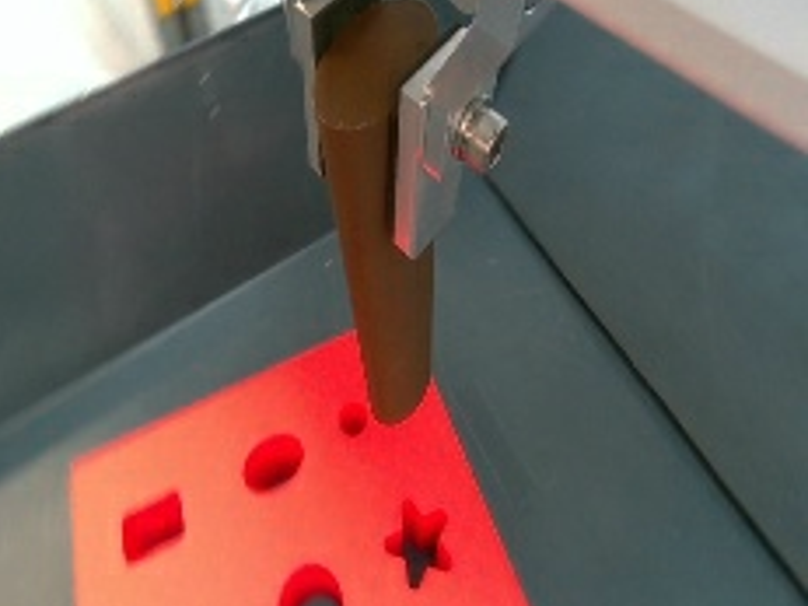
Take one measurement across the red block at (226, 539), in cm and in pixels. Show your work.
Physical size: about 24.4 cm
Opposite edges: (75, 539), (498, 539)
Size in the image = 498 - 75 = 423 px
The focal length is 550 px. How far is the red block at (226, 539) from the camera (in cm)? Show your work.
Depth = focal length * physical size / size in the image = 550 * 24.4 / 423 = 31.7 cm
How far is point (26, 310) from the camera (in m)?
0.383
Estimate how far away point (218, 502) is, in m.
0.323
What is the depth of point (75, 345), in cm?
41.0
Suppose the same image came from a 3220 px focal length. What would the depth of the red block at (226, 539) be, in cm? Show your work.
Depth = focal length * physical size / size in the image = 3220 * 24.4 / 423 = 185.7 cm
